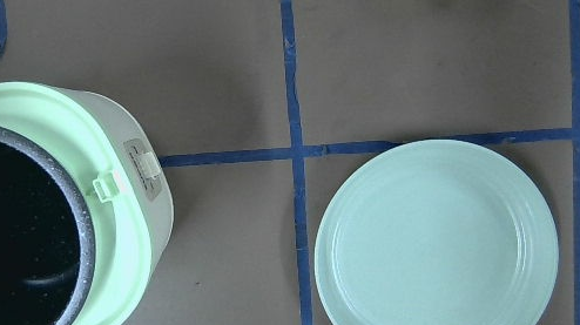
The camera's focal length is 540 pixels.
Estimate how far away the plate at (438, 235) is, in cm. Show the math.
Real size ≈ 20.3 cm
Edges: (320, 293), (552, 217)
Size in pixels = sqrt((552 - 320)^2 + (293 - 217)^2) = 244 px
Depth = focal length * real size / size in pixels = 540 * 20.3 / 244 = 44.9 cm
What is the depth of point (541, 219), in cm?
45.1
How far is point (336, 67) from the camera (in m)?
0.460
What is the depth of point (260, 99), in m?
0.464
